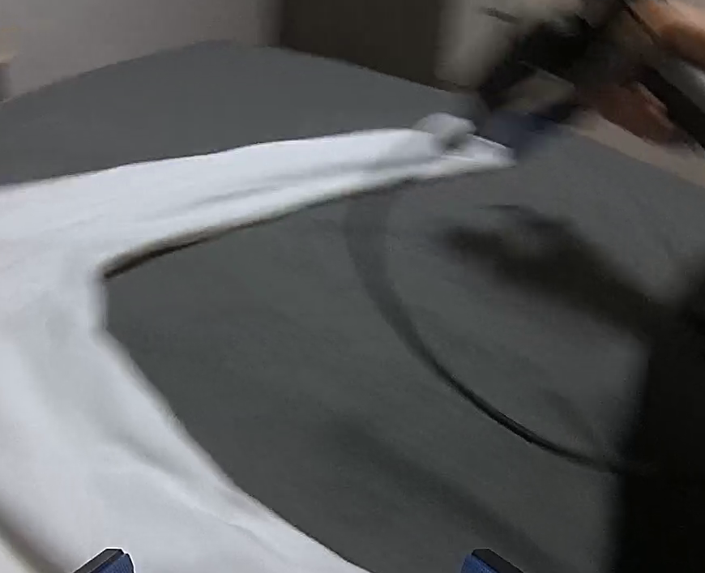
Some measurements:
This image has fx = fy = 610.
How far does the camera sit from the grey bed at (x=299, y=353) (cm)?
Approximately 29.9 cm.
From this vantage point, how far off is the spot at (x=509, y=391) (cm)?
27.3 cm from the camera.
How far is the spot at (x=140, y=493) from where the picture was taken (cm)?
Around 21.2 cm.
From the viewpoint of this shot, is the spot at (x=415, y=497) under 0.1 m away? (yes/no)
No
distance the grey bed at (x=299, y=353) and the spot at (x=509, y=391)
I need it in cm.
~10.4 cm
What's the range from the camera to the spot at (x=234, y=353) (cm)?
Somewhere near 29.8 cm.
